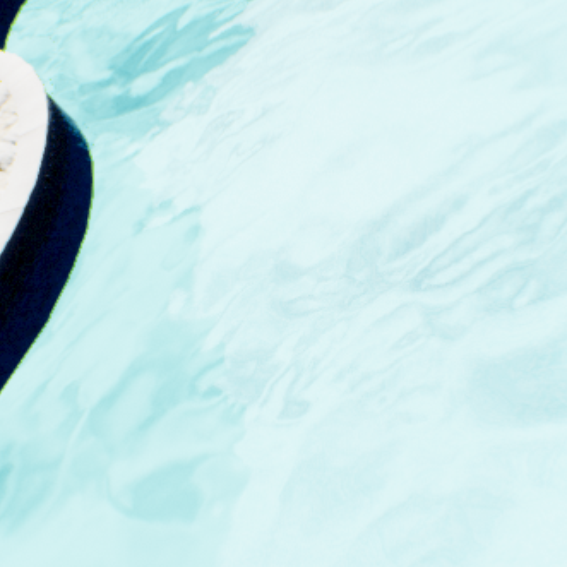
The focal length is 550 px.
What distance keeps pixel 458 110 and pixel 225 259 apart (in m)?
3.40

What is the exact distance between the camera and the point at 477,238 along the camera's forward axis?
5671 millimetres

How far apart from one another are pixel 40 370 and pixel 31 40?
239 inches

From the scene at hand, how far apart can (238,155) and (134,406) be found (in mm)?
3824

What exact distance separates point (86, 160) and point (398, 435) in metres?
4.07

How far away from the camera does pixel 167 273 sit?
6.43 metres

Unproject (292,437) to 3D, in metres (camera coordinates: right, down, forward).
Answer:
(0.10, 1.55, 5.39)

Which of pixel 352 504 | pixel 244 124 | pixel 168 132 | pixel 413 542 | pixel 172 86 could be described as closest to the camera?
pixel 413 542

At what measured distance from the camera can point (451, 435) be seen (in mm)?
4775

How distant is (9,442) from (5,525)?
27.1 inches

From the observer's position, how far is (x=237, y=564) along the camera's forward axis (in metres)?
4.97

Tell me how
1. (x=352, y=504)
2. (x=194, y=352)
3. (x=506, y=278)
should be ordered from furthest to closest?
(x=194, y=352)
(x=506, y=278)
(x=352, y=504)

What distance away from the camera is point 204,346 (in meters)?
6.40

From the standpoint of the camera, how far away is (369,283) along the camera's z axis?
5.93 meters

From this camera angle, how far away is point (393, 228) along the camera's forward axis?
617 cm

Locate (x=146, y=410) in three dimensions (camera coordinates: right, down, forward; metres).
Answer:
(-1.48, 1.41, 6.04)

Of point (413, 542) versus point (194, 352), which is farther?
point (194, 352)

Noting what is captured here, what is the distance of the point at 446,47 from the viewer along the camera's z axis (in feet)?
24.0

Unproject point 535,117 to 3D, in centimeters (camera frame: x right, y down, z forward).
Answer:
(287, -187, 616)

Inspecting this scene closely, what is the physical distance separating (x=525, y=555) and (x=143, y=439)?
3.99 m

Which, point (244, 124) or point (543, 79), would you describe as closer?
point (543, 79)

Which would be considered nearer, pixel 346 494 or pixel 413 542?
pixel 413 542

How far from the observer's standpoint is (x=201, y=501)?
5438 mm
